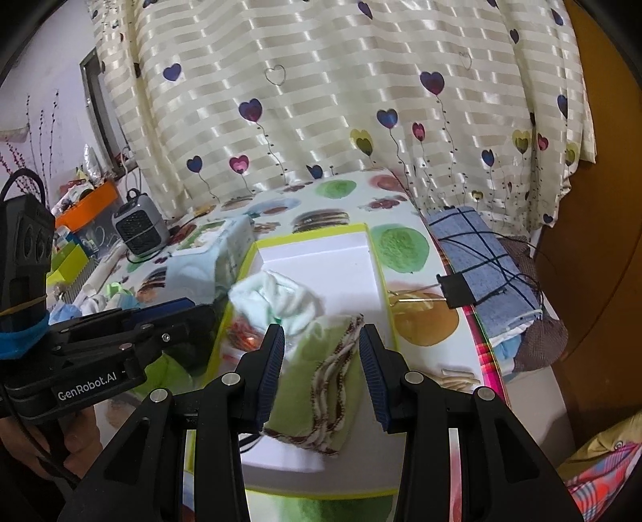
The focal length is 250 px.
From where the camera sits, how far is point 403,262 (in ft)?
0.93

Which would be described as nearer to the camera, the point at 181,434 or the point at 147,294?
the point at 181,434

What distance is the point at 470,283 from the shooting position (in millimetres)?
452

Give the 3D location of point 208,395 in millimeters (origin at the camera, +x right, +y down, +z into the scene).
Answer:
(-36, 41, 67)

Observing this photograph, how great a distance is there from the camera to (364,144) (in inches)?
21.50

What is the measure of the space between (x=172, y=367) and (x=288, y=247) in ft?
0.67

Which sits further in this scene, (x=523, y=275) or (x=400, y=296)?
(x=523, y=275)

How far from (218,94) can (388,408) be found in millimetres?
672

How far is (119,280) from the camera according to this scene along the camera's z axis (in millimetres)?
424

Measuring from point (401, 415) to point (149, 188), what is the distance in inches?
31.55

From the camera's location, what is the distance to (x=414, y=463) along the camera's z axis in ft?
0.14

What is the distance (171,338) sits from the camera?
0.12 meters

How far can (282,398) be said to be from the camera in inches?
6.03

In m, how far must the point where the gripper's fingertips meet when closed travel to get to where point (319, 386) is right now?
0.04

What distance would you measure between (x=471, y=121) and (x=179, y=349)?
722mm

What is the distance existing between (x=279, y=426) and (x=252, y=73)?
631 mm

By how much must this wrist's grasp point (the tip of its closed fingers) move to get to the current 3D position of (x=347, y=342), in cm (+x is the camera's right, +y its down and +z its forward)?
(1.9, 1.6, 4.3)

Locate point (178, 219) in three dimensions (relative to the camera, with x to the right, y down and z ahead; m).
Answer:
(-0.398, -0.142, 0.606)

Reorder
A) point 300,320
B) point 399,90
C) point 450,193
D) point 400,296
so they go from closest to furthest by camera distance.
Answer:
point 300,320 → point 400,296 → point 399,90 → point 450,193

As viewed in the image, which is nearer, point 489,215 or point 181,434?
point 181,434

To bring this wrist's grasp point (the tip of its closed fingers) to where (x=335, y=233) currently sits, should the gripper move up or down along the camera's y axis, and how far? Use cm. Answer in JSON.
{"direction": "up", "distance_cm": 8.3}

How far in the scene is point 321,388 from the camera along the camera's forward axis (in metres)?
0.14

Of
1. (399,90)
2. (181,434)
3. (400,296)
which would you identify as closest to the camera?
(181,434)

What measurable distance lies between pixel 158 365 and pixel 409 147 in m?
0.61

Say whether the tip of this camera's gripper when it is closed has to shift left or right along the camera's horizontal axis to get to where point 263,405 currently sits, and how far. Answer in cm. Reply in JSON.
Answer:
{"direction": "left", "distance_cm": 2.0}

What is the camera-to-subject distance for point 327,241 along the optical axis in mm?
317

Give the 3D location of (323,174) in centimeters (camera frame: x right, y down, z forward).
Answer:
(0.9, -23.5, 58.5)
